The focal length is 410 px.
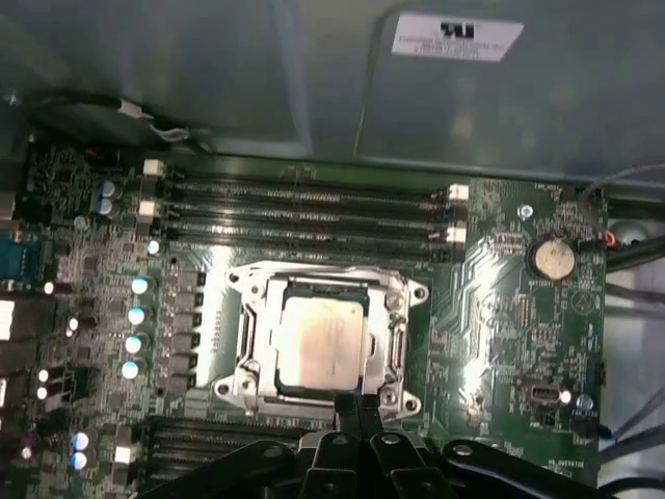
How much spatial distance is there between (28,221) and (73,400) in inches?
3.53

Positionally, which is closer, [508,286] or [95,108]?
[95,108]

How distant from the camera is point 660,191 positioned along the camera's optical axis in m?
0.216

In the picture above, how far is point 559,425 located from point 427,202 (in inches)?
5.14

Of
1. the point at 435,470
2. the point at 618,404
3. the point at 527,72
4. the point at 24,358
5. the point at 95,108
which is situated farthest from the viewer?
the point at 618,404

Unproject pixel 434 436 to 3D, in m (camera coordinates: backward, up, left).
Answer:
(-0.204, -0.090, -0.052)

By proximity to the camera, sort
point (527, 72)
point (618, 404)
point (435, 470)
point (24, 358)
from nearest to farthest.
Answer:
1. point (435, 470)
2. point (527, 72)
3. point (24, 358)
4. point (618, 404)

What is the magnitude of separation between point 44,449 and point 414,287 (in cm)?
20.1

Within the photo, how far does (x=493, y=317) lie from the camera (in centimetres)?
20.9

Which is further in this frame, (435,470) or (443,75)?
(443,75)

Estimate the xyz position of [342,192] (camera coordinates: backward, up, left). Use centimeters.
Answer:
(-21.1, 3.1, -0.6)

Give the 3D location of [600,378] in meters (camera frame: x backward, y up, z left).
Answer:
(-0.202, -0.062, -0.134)

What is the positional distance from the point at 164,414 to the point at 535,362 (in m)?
0.188

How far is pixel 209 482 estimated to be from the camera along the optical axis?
0.093 m

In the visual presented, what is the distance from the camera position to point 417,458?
102mm

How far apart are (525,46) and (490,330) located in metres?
0.142

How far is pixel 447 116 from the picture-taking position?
0.152 m

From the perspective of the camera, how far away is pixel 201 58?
13.1 centimetres

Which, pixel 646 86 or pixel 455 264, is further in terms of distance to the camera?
pixel 455 264

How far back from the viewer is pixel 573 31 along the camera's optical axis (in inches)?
3.82

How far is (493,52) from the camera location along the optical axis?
109 millimetres

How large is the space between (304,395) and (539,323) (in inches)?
4.88

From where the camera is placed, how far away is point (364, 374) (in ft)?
0.654
